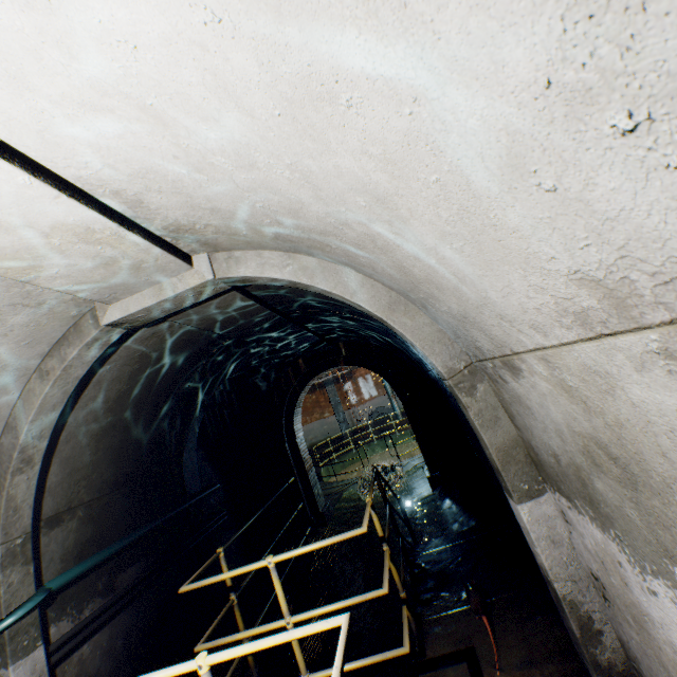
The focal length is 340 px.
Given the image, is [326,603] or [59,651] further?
[326,603]

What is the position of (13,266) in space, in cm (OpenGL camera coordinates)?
(-195, 43, -203)

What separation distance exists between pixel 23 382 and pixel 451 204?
3.72 metres

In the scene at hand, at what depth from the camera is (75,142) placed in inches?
59.7

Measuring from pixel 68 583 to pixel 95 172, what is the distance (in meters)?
3.93

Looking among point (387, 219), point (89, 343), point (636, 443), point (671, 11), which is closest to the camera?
point (671, 11)

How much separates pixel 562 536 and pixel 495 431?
2.51 ft

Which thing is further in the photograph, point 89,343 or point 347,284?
point 89,343

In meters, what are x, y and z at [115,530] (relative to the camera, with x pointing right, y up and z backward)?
(-2.74, -2.36, -4.16)

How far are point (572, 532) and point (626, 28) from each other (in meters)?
2.56

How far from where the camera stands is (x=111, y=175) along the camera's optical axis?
175 cm

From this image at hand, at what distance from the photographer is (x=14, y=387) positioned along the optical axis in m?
2.90

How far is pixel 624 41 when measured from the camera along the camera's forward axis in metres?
0.43

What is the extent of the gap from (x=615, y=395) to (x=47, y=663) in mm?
4661

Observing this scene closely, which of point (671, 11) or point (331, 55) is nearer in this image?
point (671, 11)

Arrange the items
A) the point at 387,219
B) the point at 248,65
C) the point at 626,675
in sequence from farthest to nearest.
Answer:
the point at 626,675
the point at 387,219
the point at 248,65

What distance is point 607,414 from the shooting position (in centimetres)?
114

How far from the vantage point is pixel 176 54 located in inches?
39.9

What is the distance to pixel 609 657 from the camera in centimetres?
210

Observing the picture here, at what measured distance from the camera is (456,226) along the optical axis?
3.72 ft

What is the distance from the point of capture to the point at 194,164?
1.64 metres

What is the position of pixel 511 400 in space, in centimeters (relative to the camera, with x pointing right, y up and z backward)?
(106, -38, -207)

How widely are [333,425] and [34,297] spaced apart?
2211 cm
